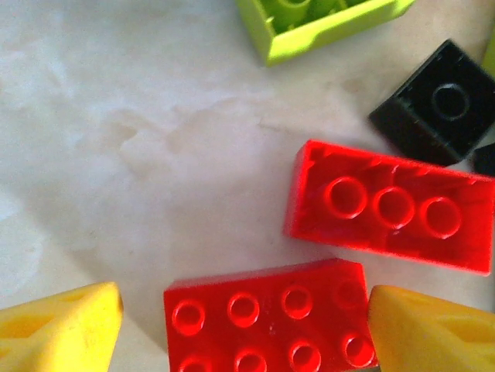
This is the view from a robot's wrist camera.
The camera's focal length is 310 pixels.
In which direction, right or left, would the black brick at x=436, y=105 travel across the frame if it were taken away from the middle?
Answer: Right
If things can only be pushed rightward in the camera's view, which of the black brick at x=436, y=105 or the lime brick at x=317, y=24 should be pushed to widen the gap between them?
Answer: The black brick
